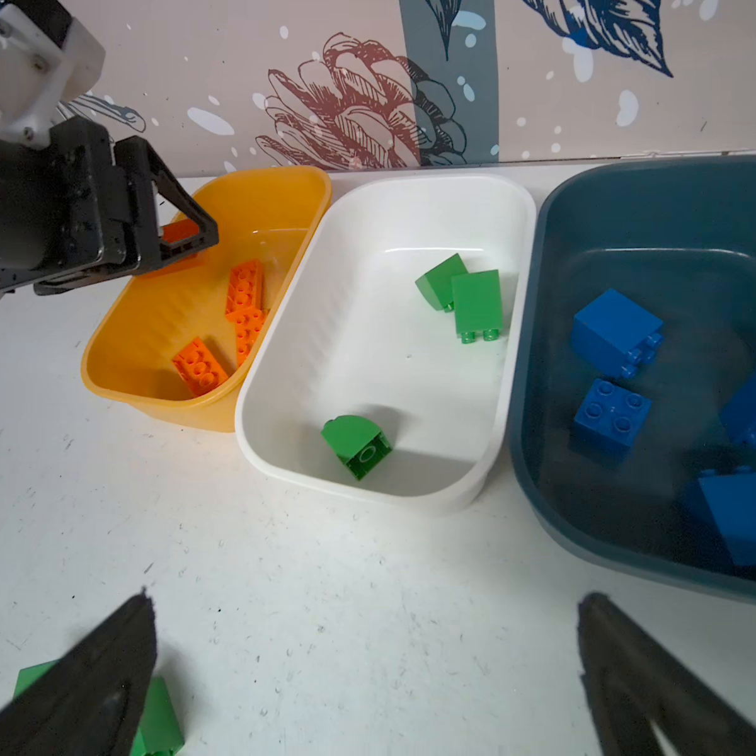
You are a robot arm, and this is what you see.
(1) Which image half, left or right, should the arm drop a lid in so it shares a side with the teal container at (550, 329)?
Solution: right
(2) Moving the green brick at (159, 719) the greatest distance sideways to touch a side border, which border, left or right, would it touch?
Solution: right
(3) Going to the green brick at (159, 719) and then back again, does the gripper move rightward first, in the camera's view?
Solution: no
